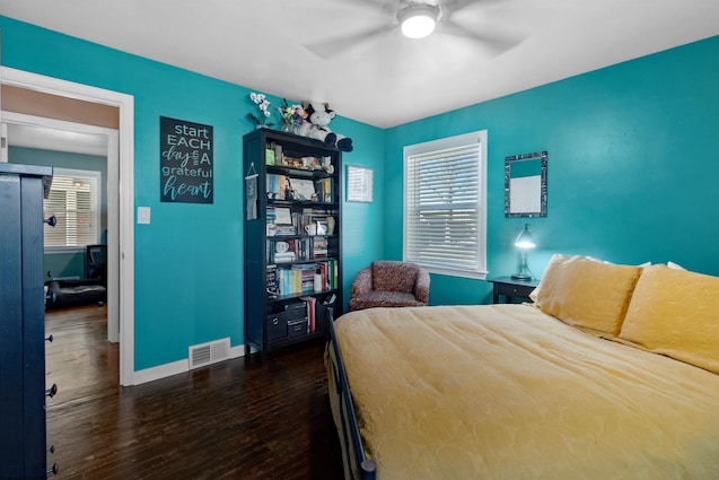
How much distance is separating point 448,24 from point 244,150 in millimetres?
2094

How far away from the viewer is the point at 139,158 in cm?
261

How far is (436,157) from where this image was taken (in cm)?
403

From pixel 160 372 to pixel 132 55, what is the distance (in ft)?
8.45

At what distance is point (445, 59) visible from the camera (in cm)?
262

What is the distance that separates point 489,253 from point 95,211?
22.5 feet

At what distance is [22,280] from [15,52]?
2329 mm

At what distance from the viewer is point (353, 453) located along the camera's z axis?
102 cm

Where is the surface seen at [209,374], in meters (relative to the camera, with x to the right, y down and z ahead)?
(-1.30, 1.16, 2.80)

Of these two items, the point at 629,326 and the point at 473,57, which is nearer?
the point at 629,326

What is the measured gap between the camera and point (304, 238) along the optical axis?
3.49 metres

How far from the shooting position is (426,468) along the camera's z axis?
90 cm

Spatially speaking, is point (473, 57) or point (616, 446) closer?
point (616, 446)

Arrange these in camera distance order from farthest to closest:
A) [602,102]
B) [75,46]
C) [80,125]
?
1. [80,125]
2. [602,102]
3. [75,46]

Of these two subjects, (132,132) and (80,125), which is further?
(80,125)

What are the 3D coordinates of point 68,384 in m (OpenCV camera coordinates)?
(-2.32, 1.15, 2.59)

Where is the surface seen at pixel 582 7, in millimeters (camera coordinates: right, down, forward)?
(1377, -1434, 1998)

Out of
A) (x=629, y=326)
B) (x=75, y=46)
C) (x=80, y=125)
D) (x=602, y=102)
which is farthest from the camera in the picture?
(x=80, y=125)

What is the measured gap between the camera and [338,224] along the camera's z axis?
363cm

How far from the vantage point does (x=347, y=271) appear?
4227 millimetres

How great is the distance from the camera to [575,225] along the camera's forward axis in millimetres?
2935

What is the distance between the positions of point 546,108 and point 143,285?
12.9 ft

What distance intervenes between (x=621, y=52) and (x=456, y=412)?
9.92 ft
